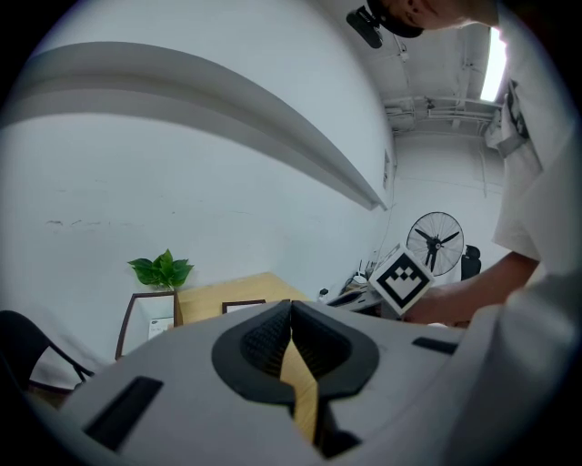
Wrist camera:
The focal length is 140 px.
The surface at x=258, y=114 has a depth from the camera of 485 millimeters.
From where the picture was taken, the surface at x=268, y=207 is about 662 millimeters away.
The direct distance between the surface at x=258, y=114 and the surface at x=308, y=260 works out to 936 millimeters.
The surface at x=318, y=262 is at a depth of 1107 millimeters.
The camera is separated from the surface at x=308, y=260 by 1003 millimeters.
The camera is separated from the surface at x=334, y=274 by 1396 millimeters.
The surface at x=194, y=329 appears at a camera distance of 59 millimeters.
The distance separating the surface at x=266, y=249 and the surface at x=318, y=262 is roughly 555 millimeters.
